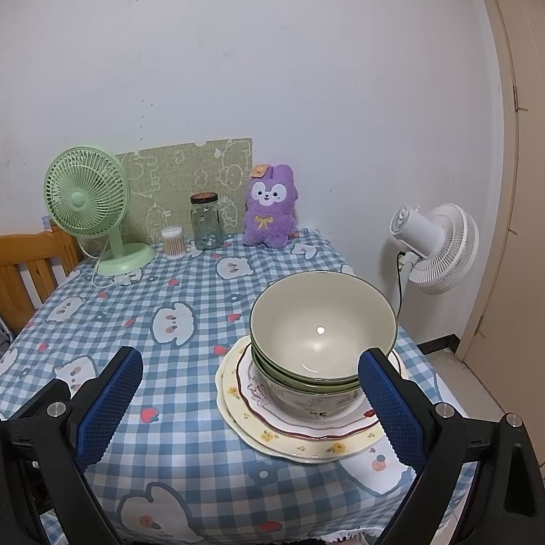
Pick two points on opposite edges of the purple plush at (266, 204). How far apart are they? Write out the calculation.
Actual span ≈ 12.1 cm
Opposite edges: (246, 203), (292, 207)
Apparent span = √((292 - 246)² + (207 - 203)²) = 46 px
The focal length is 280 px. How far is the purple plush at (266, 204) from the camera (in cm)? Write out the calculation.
Depth = focal length × actual span / apparent span = 280 × 12.1 / 46 = 73.7 cm
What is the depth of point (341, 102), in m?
0.67
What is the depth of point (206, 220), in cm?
67.7
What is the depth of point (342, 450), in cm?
19.9
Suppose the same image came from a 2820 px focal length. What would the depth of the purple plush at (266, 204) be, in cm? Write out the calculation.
Depth = focal length × actual span / apparent span = 2820 × 12.1 / 46 = 741.8 cm
